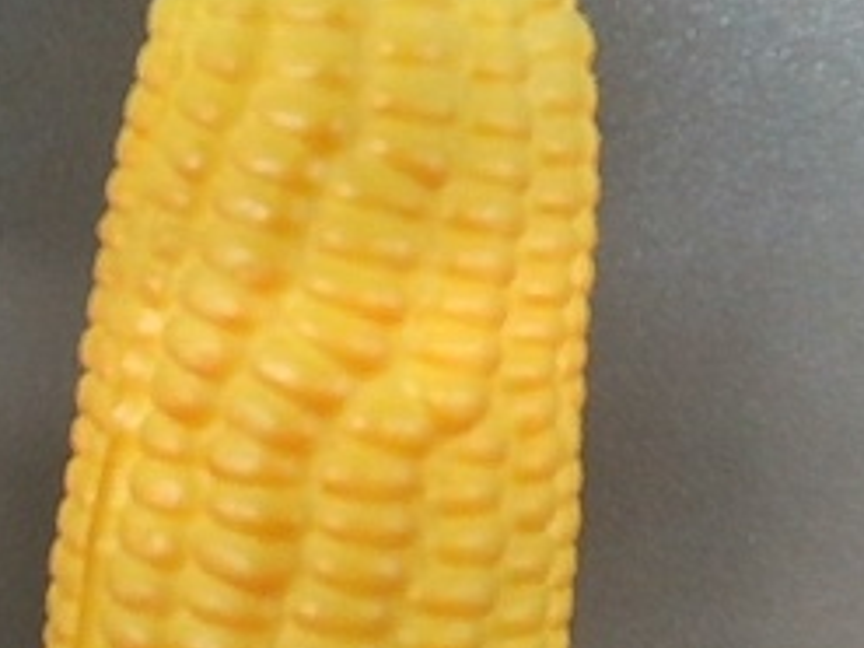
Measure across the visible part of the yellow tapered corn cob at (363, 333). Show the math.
Physical span ~ 4.4 cm
Opposite edges: (88, 305), (586, 356)
Span in the image = sqrt((586 - 88)**2 + (356 - 305)**2) = 501 px
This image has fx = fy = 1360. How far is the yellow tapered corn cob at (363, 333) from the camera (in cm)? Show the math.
Depth = focal length * physical span / span in the image = 1360 * 4.4 / 501 = 11.9 cm
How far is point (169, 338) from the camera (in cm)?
11.2
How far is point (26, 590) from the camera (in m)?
0.15
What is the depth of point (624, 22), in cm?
14.0
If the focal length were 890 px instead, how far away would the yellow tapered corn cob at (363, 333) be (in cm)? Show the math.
Depth = focal length * physical span / span in the image = 890 * 4.4 / 501 = 7.8 cm
